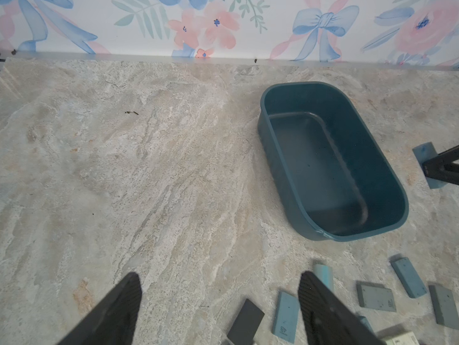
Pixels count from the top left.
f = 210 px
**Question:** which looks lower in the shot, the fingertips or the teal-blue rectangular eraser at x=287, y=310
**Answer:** The teal-blue rectangular eraser at x=287, y=310.

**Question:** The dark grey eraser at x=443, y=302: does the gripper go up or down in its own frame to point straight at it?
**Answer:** down

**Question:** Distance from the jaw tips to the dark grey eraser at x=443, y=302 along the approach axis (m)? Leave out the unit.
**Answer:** 0.111

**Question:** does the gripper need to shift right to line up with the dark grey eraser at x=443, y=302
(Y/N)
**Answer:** Y.

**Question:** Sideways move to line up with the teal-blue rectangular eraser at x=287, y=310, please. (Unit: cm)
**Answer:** 8.0 right

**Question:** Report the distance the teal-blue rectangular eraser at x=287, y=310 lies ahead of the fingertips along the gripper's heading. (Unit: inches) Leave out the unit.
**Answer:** 3.5

